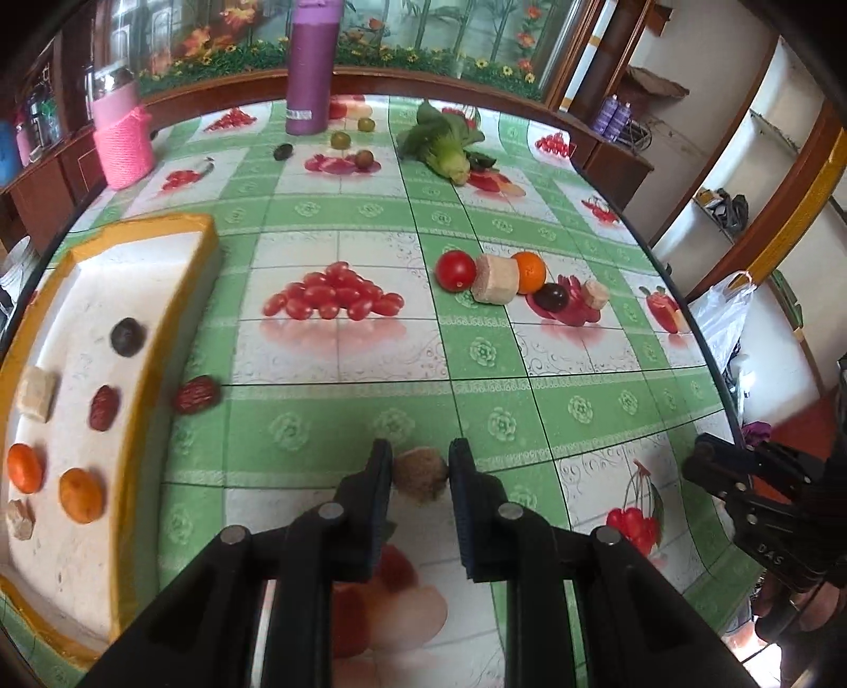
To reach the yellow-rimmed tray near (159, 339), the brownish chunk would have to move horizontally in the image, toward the left.
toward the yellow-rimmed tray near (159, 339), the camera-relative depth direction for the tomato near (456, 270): closer
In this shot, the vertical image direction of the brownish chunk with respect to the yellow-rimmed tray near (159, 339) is down.
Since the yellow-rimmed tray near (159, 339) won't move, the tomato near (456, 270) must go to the left in the image to meet it.
